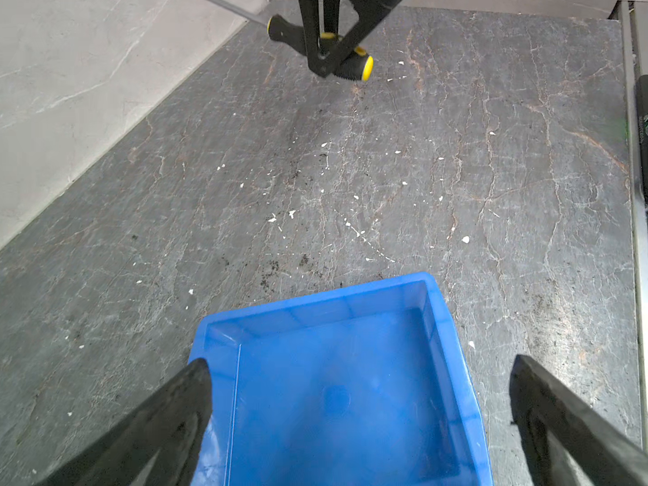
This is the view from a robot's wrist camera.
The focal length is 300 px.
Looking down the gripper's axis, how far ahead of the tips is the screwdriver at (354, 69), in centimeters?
about 17.2 cm
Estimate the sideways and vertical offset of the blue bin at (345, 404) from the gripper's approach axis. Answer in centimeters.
1.1 cm to the left, 16.5 cm down
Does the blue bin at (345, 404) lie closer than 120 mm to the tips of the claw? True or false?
false
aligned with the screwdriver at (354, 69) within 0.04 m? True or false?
false
